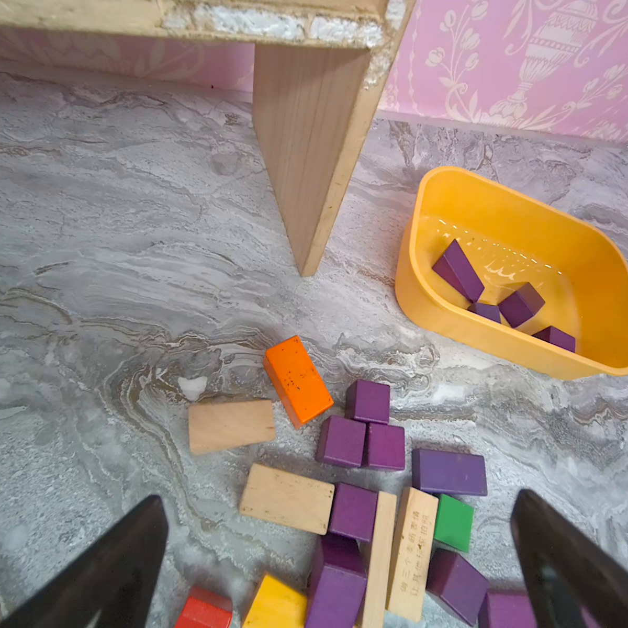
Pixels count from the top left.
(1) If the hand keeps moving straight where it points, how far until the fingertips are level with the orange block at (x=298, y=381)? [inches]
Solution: 6.1
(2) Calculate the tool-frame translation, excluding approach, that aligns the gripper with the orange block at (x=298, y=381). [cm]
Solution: left: 3.3, then down: 8.0
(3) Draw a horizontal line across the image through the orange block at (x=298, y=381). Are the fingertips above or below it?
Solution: below
